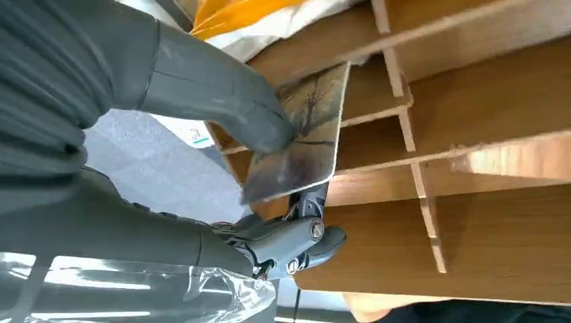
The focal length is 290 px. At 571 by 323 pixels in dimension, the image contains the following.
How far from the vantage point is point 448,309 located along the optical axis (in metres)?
0.674

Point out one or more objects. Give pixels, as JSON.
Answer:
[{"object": "picture card", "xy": [306, 134]}]

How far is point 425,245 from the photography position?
21.4 cm

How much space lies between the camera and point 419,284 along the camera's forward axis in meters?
0.201

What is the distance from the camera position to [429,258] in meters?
0.207

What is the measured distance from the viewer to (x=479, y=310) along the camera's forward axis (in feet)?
2.181

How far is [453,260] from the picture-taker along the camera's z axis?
0.199 metres

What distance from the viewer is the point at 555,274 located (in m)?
0.169

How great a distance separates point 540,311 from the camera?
25.78 inches
